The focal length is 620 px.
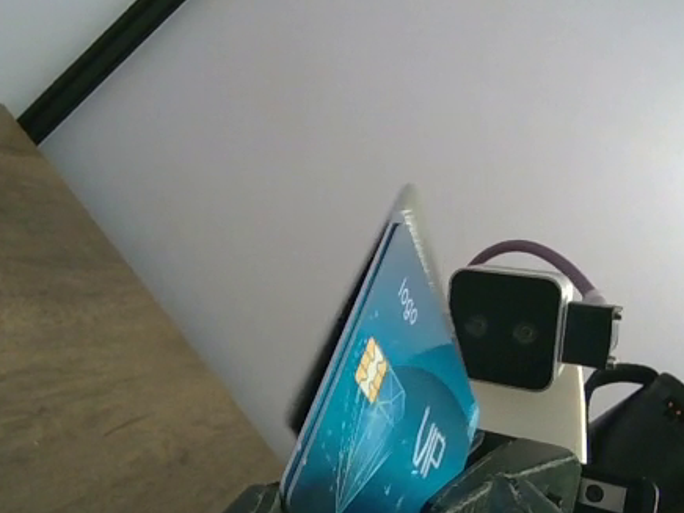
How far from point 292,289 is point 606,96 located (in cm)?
44.8

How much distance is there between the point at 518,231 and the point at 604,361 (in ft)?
1.767

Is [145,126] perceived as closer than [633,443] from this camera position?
No

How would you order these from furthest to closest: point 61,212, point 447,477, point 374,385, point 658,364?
1. point 61,212
2. point 658,364
3. point 447,477
4. point 374,385

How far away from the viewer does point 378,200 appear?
2.545ft

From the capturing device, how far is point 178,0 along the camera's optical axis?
83.6 cm

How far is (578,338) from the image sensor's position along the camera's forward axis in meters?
0.216

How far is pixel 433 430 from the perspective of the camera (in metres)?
0.138

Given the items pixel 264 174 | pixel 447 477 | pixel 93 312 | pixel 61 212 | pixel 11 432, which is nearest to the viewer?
pixel 447 477

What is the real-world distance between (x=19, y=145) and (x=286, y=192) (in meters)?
0.327

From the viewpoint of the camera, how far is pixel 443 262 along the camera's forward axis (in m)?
0.755

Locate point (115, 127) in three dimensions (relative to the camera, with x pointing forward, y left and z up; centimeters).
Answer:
(86.3, 30.5, 17.3)

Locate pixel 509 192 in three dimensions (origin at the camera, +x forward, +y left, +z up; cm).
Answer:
(73.8, -20.3, 7.8)

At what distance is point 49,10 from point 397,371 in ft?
2.592

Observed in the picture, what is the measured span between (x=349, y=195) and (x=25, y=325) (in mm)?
393

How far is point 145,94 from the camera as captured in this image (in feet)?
2.805

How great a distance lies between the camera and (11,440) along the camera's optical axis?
44.6cm

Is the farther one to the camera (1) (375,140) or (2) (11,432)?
(1) (375,140)

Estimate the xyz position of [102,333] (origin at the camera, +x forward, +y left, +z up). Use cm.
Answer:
(63.4, 24.1, -7.8)

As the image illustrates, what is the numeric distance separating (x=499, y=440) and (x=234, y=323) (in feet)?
2.105

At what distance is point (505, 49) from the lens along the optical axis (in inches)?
29.34

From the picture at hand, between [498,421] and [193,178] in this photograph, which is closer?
[498,421]

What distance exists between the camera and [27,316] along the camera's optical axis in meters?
0.560
